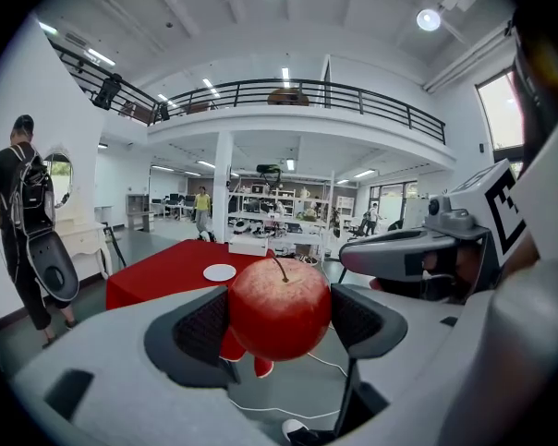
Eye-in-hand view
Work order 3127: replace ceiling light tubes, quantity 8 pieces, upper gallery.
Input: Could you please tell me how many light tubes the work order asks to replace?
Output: The work order asks for 8 pieces to be replaced.
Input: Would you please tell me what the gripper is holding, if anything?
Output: The gripper is holding a red apple with a stem.
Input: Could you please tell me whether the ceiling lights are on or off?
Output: Switched on
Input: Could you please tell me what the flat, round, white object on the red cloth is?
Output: It appears to be a white plate.
Input: What distance separates the white plate at (219,272) from point (379,249)? (Unit: m) A rough figure will do. Answer in a sentence.
Output: The distance of the white plate at (219,272) from point (379,249) is about 0.7m.
